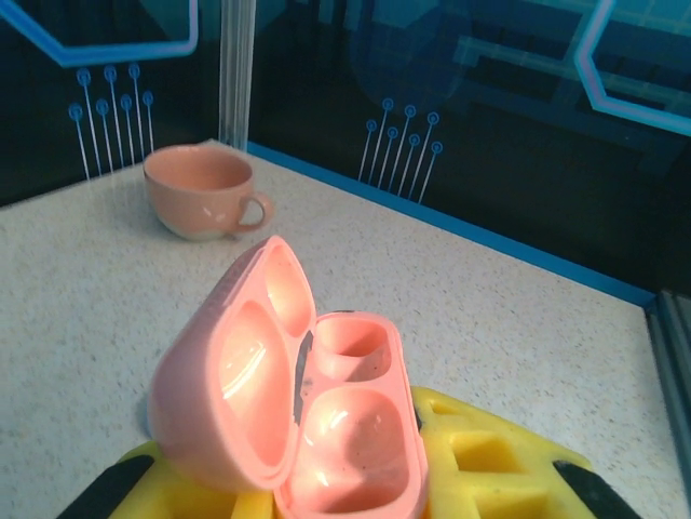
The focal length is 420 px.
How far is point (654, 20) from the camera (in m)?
0.465
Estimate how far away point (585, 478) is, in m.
0.060
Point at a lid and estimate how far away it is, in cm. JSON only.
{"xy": [224, 399], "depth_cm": 5.5}
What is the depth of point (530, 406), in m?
0.370
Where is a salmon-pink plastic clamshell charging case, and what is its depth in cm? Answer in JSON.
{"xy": [284, 400], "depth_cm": 7.0}
